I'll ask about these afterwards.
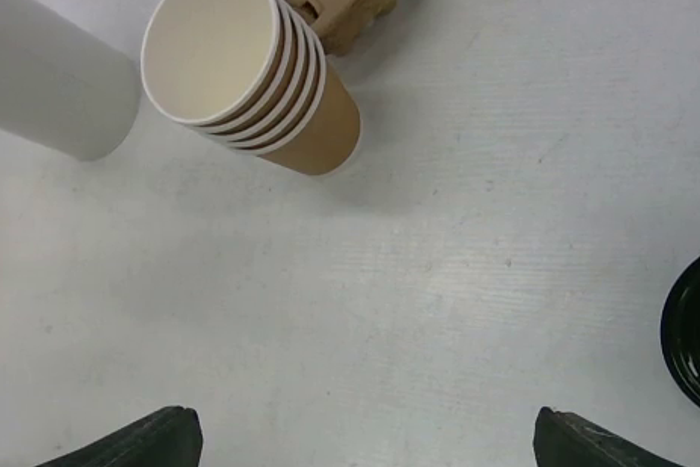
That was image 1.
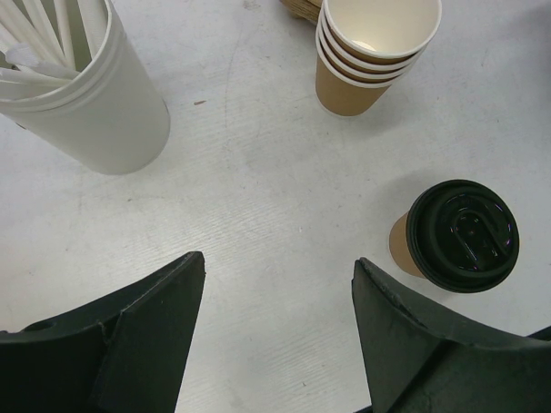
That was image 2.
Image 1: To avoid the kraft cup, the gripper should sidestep right.
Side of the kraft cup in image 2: right.
